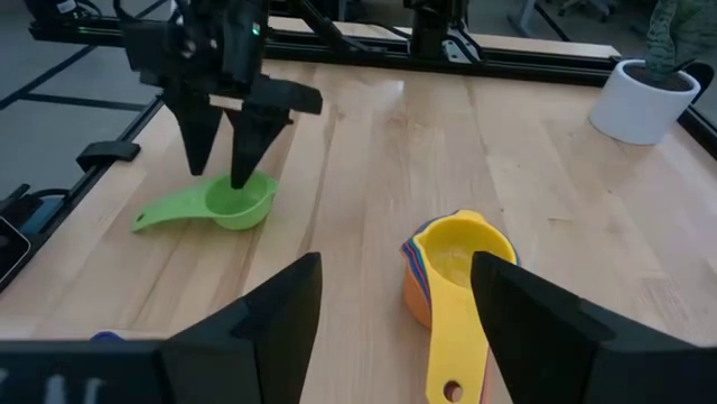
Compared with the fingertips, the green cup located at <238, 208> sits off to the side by 12 centimeters to the left.
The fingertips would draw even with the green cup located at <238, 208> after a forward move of 22 centimeters.
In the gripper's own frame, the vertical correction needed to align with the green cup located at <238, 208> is 7 centimeters down.
